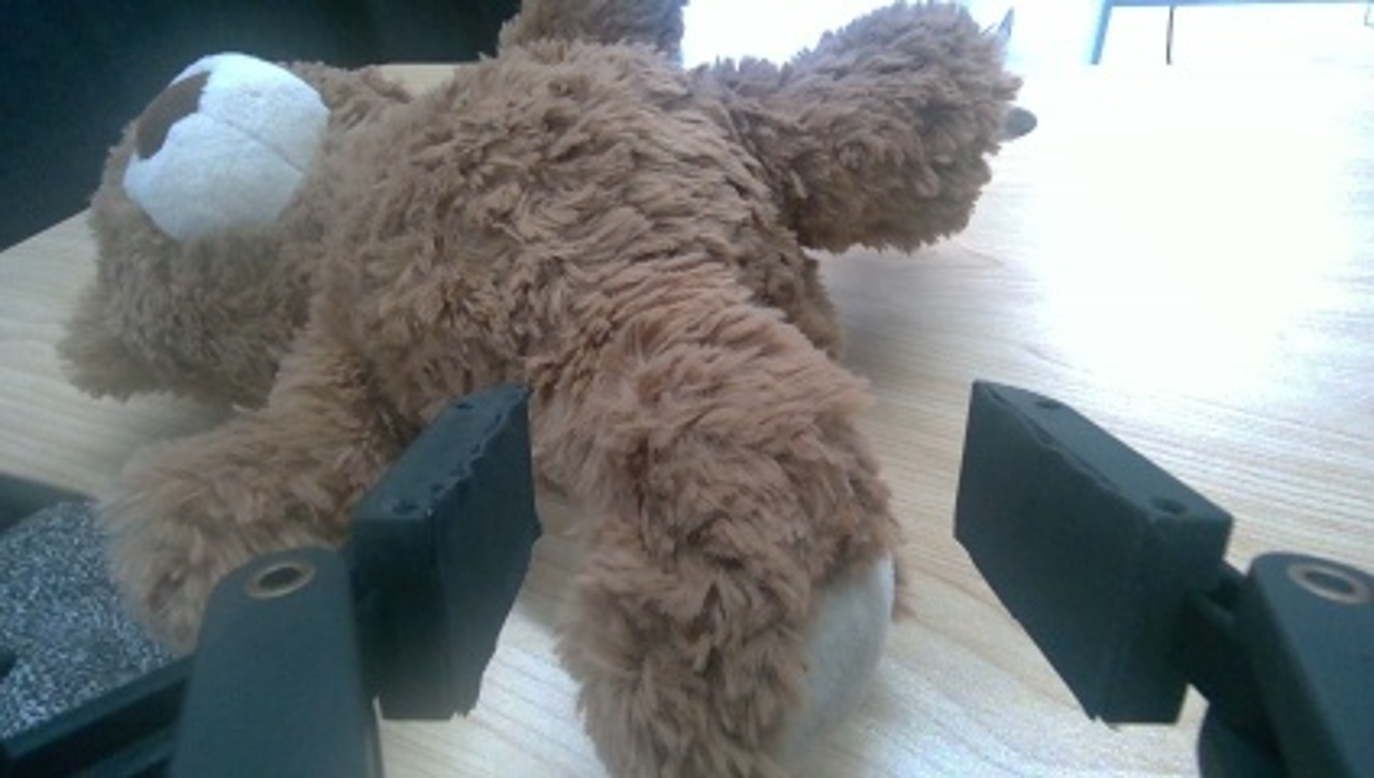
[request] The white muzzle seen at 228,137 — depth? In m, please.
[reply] 0.22 meters
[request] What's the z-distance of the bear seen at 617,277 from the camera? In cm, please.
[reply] 17 centimeters
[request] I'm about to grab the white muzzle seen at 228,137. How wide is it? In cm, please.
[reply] 5 centimeters
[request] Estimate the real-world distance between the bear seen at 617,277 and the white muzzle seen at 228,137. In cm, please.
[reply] 15 centimeters
